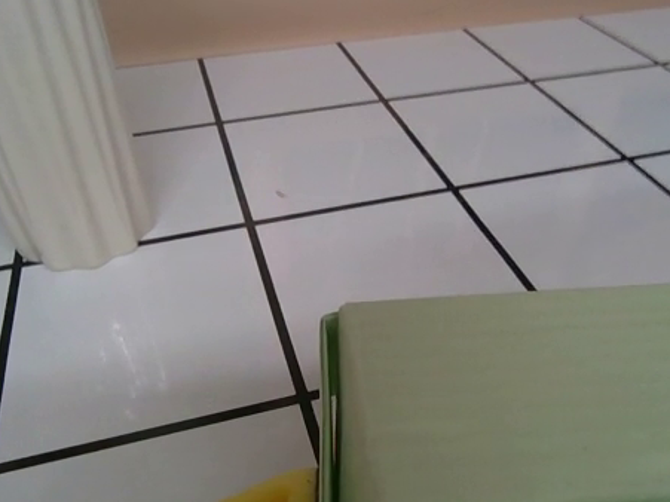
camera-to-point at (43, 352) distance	0.21 m
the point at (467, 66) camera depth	0.40 m
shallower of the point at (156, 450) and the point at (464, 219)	the point at (156, 450)
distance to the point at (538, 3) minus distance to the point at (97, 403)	0.31 m
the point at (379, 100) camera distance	0.36 m
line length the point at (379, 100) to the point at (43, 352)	0.24 m
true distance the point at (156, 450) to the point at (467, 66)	0.33 m
